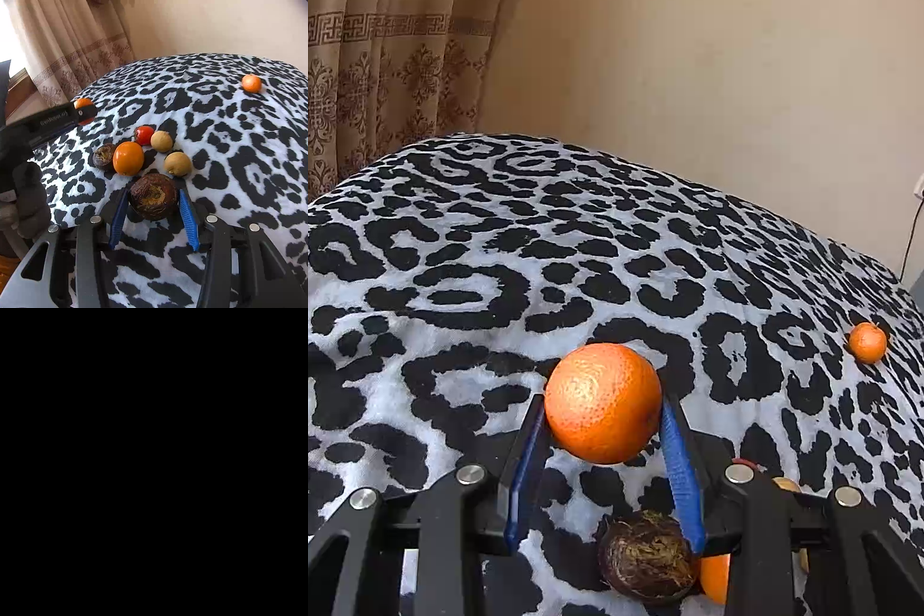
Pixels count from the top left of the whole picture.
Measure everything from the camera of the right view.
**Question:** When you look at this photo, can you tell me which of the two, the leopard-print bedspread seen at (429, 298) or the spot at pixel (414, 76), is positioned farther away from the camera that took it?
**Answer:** The spot at pixel (414, 76) sits farther back.

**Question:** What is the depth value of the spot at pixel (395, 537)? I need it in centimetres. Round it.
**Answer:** 6 centimetres or so.

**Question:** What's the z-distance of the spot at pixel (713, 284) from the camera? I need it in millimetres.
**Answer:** Somewhere near 295 millimetres.

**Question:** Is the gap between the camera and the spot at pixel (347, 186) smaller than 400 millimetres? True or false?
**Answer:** True.

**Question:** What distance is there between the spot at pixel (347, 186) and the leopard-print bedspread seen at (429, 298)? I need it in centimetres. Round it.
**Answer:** 17 centimetres

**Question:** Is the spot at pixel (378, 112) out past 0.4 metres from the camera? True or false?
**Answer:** True.

